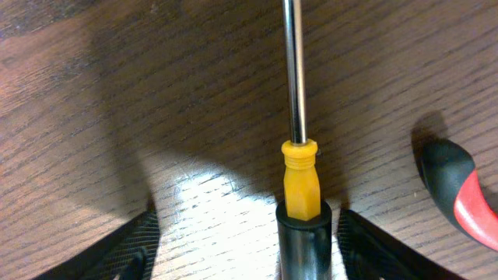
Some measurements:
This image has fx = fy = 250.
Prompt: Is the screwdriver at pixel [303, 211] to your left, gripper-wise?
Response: No.

